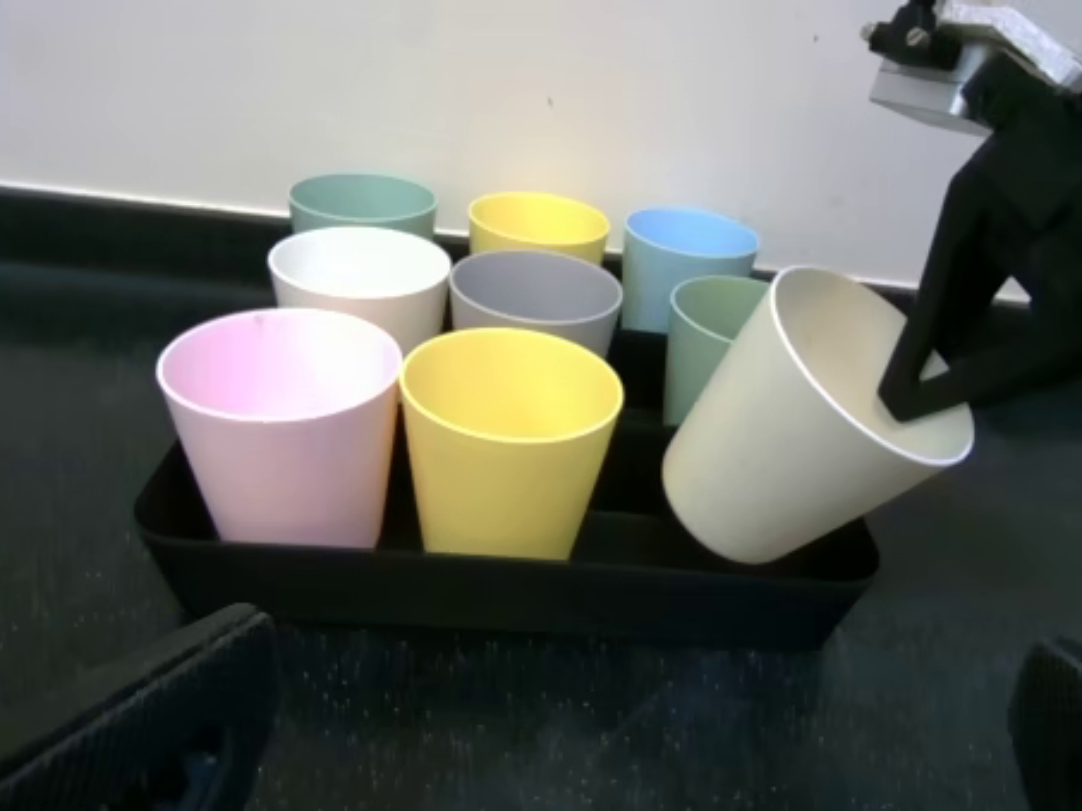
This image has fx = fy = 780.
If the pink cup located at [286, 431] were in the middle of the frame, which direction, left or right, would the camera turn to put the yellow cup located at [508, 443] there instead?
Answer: Right
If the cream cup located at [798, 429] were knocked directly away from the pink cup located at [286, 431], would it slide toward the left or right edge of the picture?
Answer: Right
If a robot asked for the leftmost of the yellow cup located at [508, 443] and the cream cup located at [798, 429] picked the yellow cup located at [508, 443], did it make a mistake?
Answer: No
